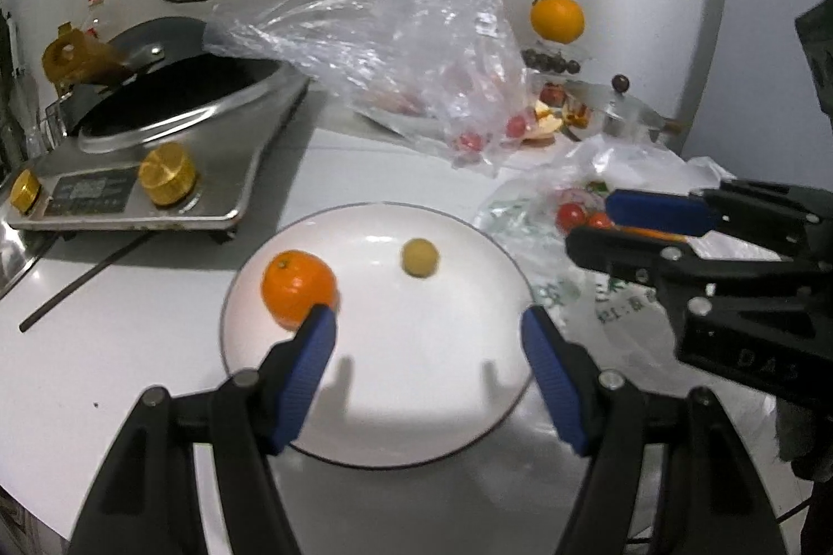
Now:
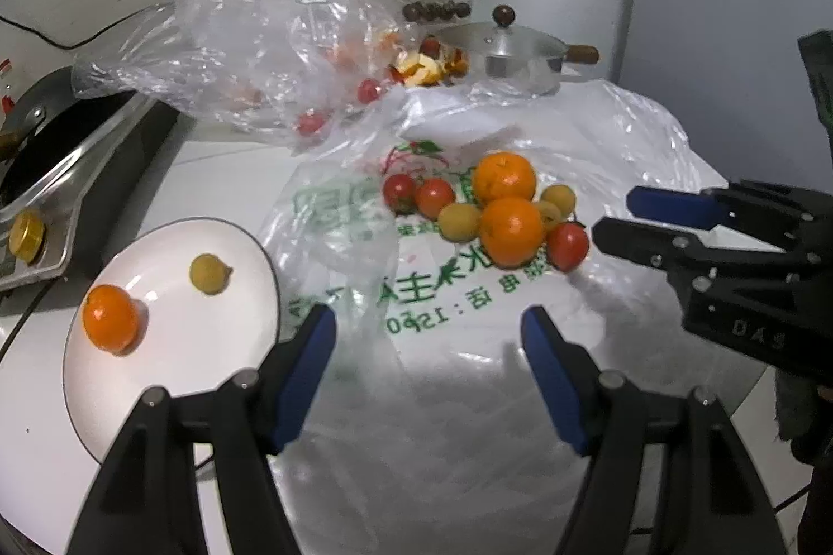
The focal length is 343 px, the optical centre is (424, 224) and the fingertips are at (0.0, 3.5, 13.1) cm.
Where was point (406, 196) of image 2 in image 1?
[578, 222]
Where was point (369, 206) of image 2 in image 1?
[542, 224]
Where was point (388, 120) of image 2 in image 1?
[583, 159]
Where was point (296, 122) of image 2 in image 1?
[457, 138]
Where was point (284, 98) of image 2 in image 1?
[453, 114]
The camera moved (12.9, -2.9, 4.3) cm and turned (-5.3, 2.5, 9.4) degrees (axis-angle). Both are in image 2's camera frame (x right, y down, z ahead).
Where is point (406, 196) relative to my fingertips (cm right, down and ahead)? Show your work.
Match in image 1: (578, 222)
Lens distortion: too large to triangulate
Depth by eye ≈ 23.3 cm
Right of the camera = (x - centre x) · depth / focal length = (406 - 424) · 23.3 / 343 = -1.2 cm
Down from the camera = (y - centre y) · depth / focal length = (196 - 224) · 23.3 / 343 = -1.9 cm
Offset = (right, down, depth) - fingertips = (-1.2, -1.9, 23.3) - (0.0, 3.5, 13.1) = (-1.2, -5.4, 10.2) cm
If I closed now, would that point be between the fingertips? no
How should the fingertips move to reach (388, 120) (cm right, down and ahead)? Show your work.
Match in image 1: (583, 159)
Lens distortion: too large to triangulate
Depth by eye ≈ 20.6 cm
Right of the camera ≈ -2.3 cm
Down from the camera ≈ -6.5 cm
Offset = (right, down, depth) - fingertips = (-2.3, -6.5, 20.6) - (0.0, 3.5, 13.1) = (-2.3, -10.0, 7.5) cm
If I closed now, would that point be between the fingertips? no
